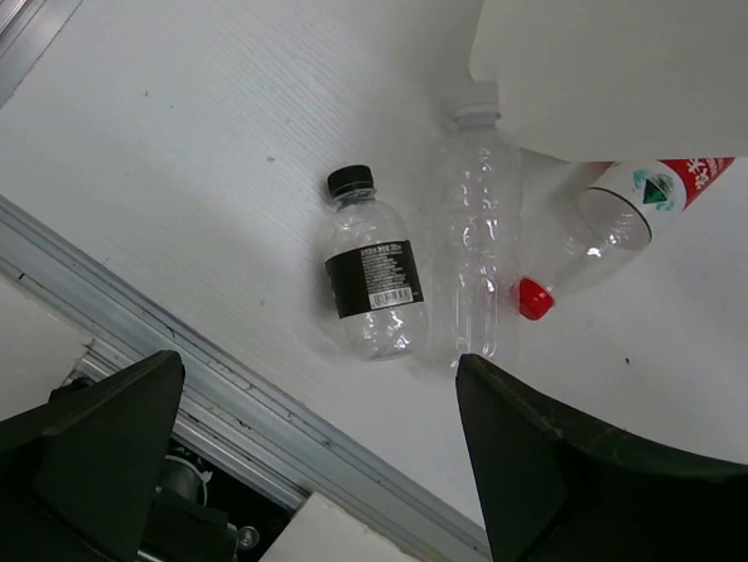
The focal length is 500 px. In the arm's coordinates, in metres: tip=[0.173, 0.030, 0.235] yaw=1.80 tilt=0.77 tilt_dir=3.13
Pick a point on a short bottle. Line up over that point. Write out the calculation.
Short bottle: at (371, 265)
Spot straight below the gripper: (261, 288)
Gap right in the image ≈ 0.067 m
Gap up in the image ≈ 0.019 m
Image right, in the arm's axes = (cos(yaw), sin(yaw)) = (cos(1.80), sin(1.80)) = (-0.227, 0.974)
Image up, in the arm's axes = (-sin(yaw), cos(yaw)) = (-0.974, -0.227)
Move = gap right × image right + gap up × image up = 0.067 × (-0.227, 0.974) + 0.019 × (-0.974, -0.227) = (-0.034, 0.061) m
Goal = tip + move = (0.173, 0.030) + (-0.034, 0.061) = (0.139, 0.091) m
Distance to move = √((-0.034)² + 0.061²) = 0.070 m
Lined up before the move (within 0.02 m)? 0.070 ≥ 0.02, so no
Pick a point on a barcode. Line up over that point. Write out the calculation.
Barcode: at (401, 296)
Spot straight below the gripper: (261, 288)
Gap right in the image ≈ 0.086 m
Gap up in the image ≈ -0.001 m
Image right, in the arm's axes = (cos(yaw), sin(yaw)) = (cos(1.80), sin(1.80)) = (-0.227, 0.974)
Image up, in the arm's axes = (-sin(yaw), cos(yaw)) = (-0.974, -0.227)
Move = gap right × image right + gap up × image up = 0.086 × (-0.227, 0.974) + (-0.001) × (-0.974, -0.227) = (-0.019, 0.084) m
Goal = tip + move = (0.173, 0.030) + (-0.019, 0.084) = (0.154, 0.114) m
Distance to move = √((-0.019)² + 0.084²) = 0.086 m
Lined up before the move (within 0.02 m)? 0.086 ≥ 0.02, so no
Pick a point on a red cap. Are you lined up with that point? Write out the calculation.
Red cap: at (536, 302)
Spot straight below the gripper: (261, 288)
Gap right in the image ≈ 0.201 m
Gap up in the image ≈ -0.011 m
Image right, in the arm's axes = (cos(yaw), sin(yaw)) = (cos(1.80), sin(1.80)) = (-0.227, 0.974)
Image up, in the arm's axes = (-sin(yaw), cos(yaw)) = (-0.974, -0.227)
Move = gap right × image right + gap up × image up = 0.201 × (-0.227, 0.974) + (-0.011) × (-0.974, -0.227) = (-0.035, 0.198) m
Goal = tip + move = (0.173, 0.030) + (-0.035, 0.198) = (0.138, 0.228) m
Distance to move = √((-0.035)² + 0.198²) = 0.201 m
Lined up (within 0.02 m)? 0.201 ≥ 0.02, so no
